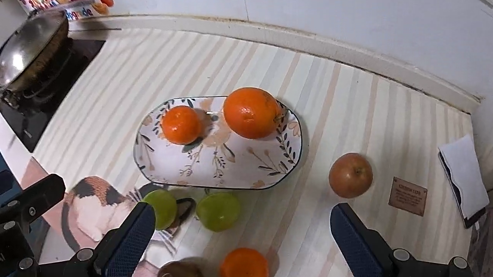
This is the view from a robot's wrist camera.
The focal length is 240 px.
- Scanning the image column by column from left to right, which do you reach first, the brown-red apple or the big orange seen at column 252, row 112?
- The big orange
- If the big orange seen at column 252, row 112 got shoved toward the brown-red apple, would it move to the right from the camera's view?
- Yes
